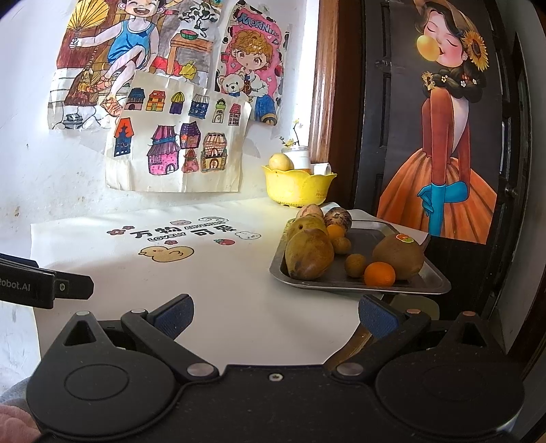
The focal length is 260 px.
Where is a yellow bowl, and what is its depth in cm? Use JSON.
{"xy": [294, 188], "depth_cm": 64.2}
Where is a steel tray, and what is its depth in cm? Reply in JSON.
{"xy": [364, 234], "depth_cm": 45.3}
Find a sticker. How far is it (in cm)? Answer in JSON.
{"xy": [160, 254], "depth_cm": 29.4}
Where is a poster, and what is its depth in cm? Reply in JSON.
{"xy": [251, 68], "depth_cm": 61.1}
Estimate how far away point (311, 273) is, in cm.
24.3
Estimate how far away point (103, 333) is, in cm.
6.3
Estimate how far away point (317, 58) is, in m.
0.696
